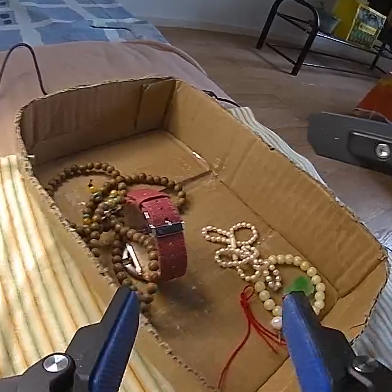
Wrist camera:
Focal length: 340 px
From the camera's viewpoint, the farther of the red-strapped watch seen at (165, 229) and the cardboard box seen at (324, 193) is the cardboard box.
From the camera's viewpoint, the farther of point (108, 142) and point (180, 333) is point (108, 142).
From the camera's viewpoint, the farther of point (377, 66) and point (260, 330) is point (377, 66).
